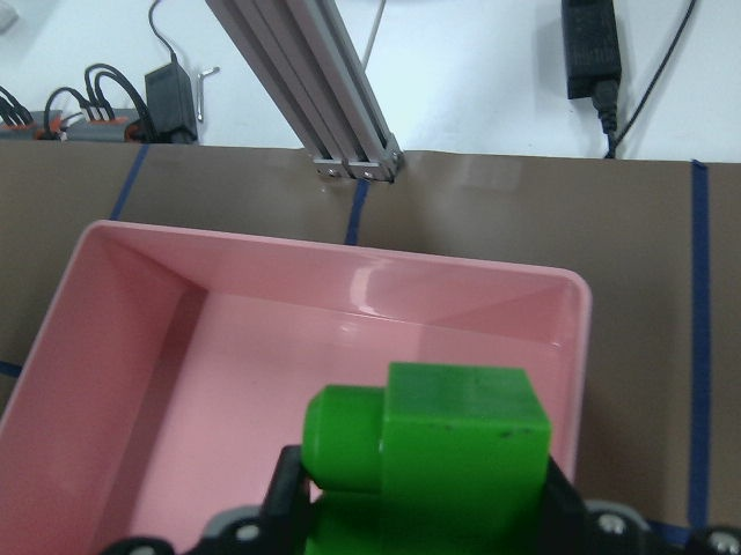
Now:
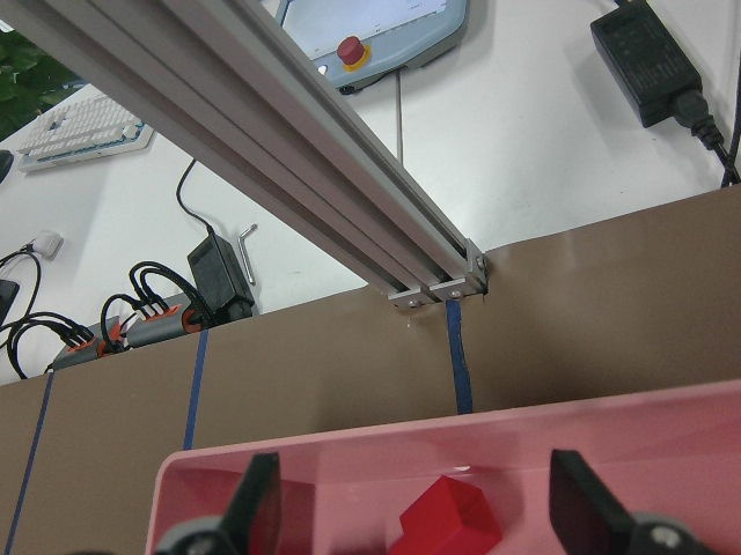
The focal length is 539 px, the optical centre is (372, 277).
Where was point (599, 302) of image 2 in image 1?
[470, 214]
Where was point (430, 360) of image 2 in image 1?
[331, 221]
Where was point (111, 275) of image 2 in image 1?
[65, 68]
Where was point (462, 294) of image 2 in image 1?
[373, 177]
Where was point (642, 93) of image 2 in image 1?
[575, 68]
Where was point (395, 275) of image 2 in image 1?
[324, 143]
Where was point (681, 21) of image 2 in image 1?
[632, 20]
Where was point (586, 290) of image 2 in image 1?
[465, 203]
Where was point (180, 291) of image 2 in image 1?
[130, 105]
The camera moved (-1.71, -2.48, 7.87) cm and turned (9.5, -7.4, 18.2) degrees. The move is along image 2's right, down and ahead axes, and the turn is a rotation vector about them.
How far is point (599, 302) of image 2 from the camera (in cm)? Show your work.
Same point in image 1: (470, 214)
Lens distortion: small
Without the rotation = (470, 214) rotated by (-9.5, 7.4, -18.2) degrees = (530, 263)
Disparity in x = 530 − 599 = -69 px
Pixels from centre = 530 − 372 = 158 px
Depth = (focal length × move right − pixels from centre × move ahead) ÷ disparity = (539 × (-1.71) − 158 × 7.87) ÷ (-69) = (-921.69 − 1243.46) ÷ (-69) = -2165.15 ÷ (-69) = 31.4 cm
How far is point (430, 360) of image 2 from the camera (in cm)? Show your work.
Same point in image 1: (331, 221)
Lens distortion: small
Without the rotation = (331, 221) rotated by (-9.5, 7.4, -18.2) degrees = (398, 314)
Disparity in y = 314 − 360 = -46 px
Pixels from centre = 314 − 277 = 37 px
Depth = (focal length × move down − pixels from centre × move ahead) ÷ disparity = (539 × (-2.48) − 37 × 7.87) ÷ (-46) = (-1336.72 − 291.19) ÷ (-46) = -1627.91 ÷ (-46) = 35.4 cm
